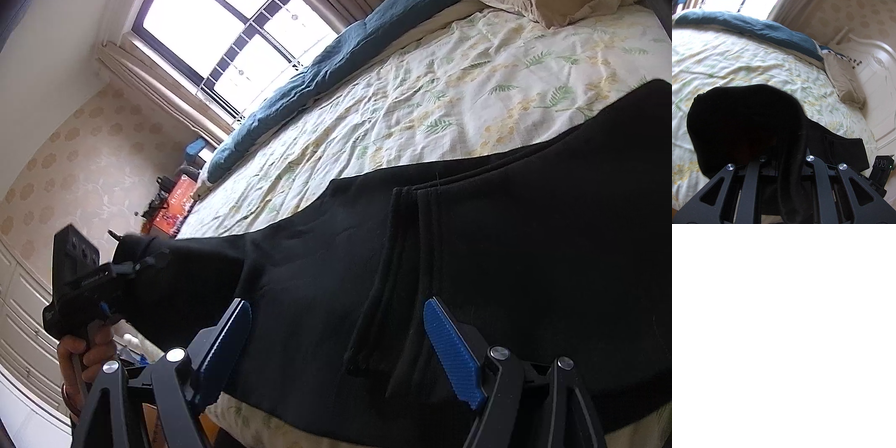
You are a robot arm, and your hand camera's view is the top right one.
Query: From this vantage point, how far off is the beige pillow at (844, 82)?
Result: Roughly 24.4 inches.
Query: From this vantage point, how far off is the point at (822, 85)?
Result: Roughly 23.5 inches.
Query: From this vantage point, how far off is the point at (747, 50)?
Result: Roughly 17.1 inches.
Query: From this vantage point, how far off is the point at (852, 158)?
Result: Roughly 12.0 inches.
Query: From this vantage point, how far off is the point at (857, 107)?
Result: Roughly 27.0 inches.
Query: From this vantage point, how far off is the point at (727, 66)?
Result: Roughly 12.1 inches.
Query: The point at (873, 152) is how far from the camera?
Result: Roughly 18.4 inches.
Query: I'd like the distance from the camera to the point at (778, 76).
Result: Roughly 16.5 inches.
